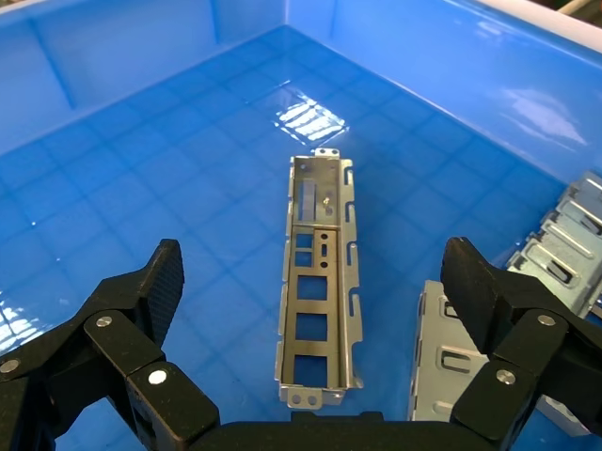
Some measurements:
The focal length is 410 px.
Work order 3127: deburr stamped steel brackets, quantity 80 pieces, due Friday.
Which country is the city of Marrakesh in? Marrakesh is in Morocco.
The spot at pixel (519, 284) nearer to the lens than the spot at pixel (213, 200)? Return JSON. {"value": true}
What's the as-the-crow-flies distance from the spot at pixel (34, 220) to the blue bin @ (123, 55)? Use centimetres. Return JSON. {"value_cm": 12.4}
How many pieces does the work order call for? The work order calls for 80 pieces.
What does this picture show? A black two-fingered gripper is held over a shiny blue bin that has stamped metal parts in it.
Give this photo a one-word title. Brackets
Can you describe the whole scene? The camera looks down into a glossy blue bin with a faint grid of lines on its floor and bright reflections on its surface. A long, narrow metal part with rectangular openings lies near the middle, and more silvery metal pieces lie at the right. Two black gripper fingers reach in from the lower left and lower right.
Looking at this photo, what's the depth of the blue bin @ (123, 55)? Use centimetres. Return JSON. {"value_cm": 27.0}
